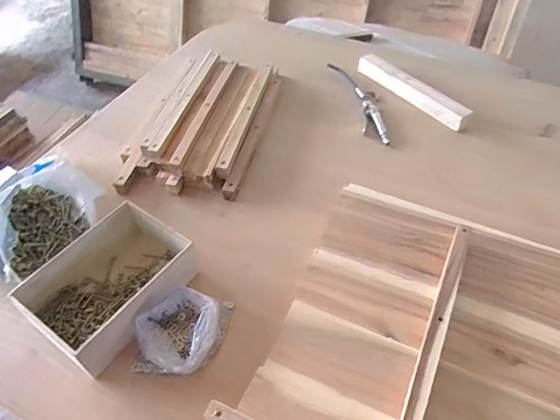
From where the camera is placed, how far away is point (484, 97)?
0.930m

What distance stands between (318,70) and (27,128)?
1.342 m

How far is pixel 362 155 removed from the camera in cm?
78.7

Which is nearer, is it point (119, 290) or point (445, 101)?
point (119, 290)

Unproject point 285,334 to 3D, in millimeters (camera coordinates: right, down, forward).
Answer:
(7, 157, 543)

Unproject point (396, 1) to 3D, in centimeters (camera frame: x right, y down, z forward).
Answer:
(47.2, -84.1, 173.2)

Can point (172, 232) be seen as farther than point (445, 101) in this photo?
No

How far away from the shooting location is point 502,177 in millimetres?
769

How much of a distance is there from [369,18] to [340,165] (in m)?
1.322

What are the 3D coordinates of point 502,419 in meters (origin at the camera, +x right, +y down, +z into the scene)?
(0.245, 0.231, 0.473)

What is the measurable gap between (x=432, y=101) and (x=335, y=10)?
4.491ft

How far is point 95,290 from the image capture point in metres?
0.596

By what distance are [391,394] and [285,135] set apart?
0.487 meters

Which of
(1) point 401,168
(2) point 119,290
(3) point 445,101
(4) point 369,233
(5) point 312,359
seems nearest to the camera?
(5) point 312,359

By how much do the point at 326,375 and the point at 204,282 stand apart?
221mm

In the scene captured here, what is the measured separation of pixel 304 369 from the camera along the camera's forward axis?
0.519 metres

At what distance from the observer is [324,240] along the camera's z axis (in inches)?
25.16

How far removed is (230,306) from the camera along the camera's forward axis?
0.590 metres

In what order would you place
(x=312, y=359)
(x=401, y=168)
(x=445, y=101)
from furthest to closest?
1. (x=445, y=101)
2. (x=401, y=168)
3. (x=312, y=359)

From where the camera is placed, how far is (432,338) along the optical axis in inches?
20.31

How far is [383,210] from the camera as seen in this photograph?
68.7cm

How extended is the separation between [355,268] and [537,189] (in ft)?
1.248

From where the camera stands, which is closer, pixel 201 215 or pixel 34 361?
pixel 34 361
